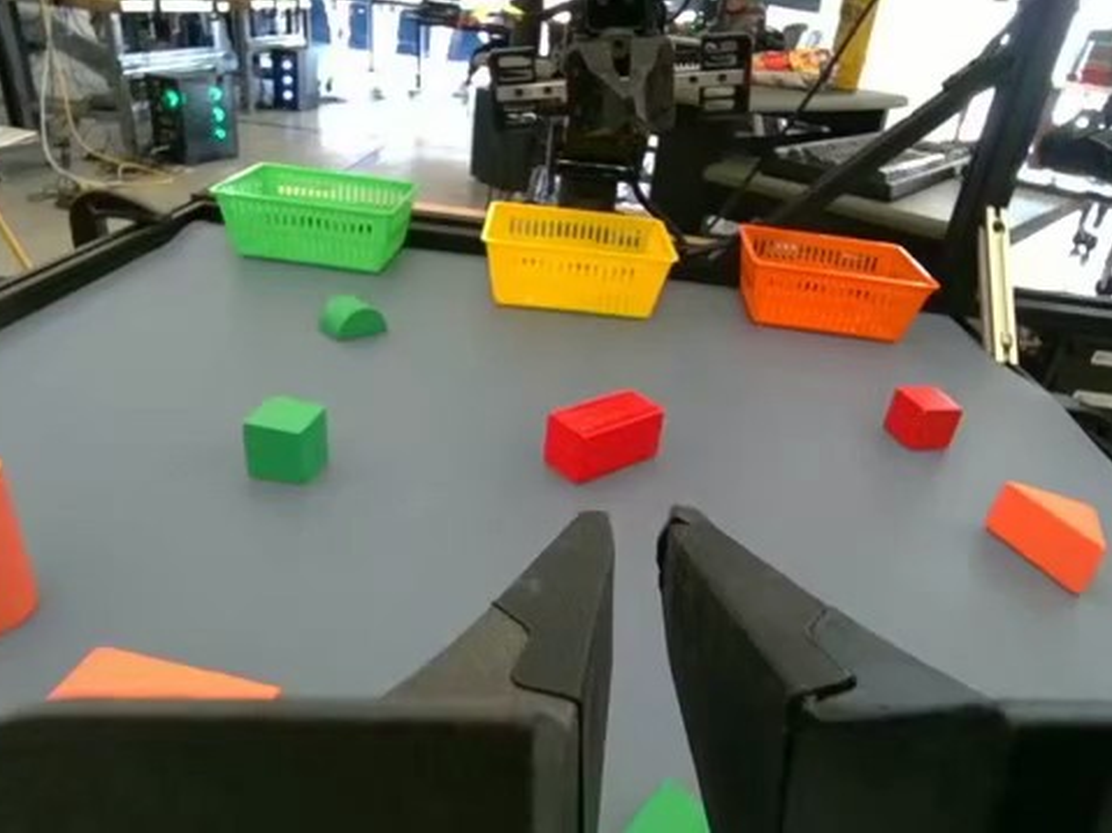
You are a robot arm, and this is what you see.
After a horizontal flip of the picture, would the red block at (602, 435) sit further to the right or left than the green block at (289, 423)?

left

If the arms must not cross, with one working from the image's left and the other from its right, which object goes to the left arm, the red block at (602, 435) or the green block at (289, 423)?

the green block

